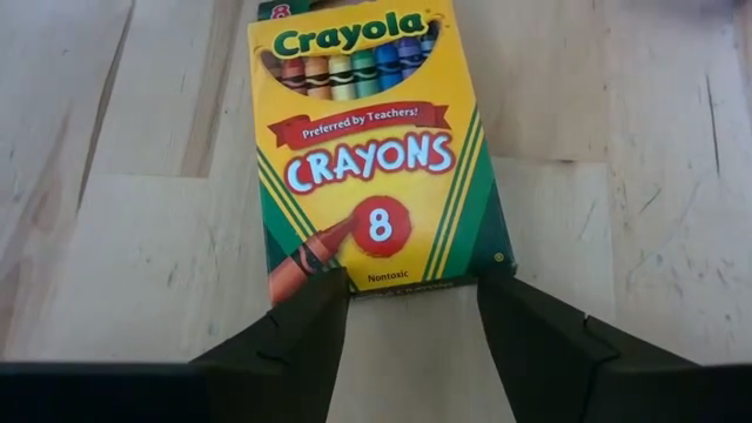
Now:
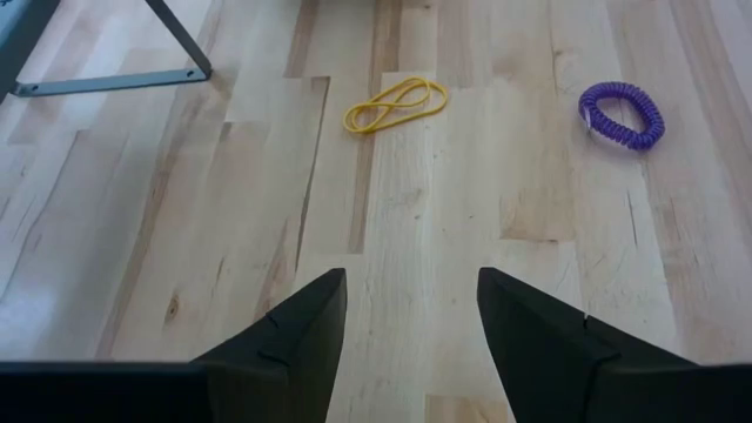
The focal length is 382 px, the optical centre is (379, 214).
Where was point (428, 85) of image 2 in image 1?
out of view
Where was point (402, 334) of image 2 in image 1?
hidden
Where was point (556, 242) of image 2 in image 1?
[573, 163]
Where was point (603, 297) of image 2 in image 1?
[653, 270]
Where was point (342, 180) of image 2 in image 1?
[181, 36]
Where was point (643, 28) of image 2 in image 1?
out of view
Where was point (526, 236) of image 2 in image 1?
[520, 151]
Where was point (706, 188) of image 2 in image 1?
out of view
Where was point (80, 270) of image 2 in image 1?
out of view
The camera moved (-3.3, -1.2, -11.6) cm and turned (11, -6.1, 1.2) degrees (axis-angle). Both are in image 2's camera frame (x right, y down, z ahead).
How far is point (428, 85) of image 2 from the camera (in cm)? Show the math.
Same point in image 1: out of view, so can't triangulate
Estimated depth ≈ 29.5 cm
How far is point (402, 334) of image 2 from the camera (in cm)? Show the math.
Same point in image 1: hidden, so can't triangulate
Estimated depth ≈ 22.4 cm
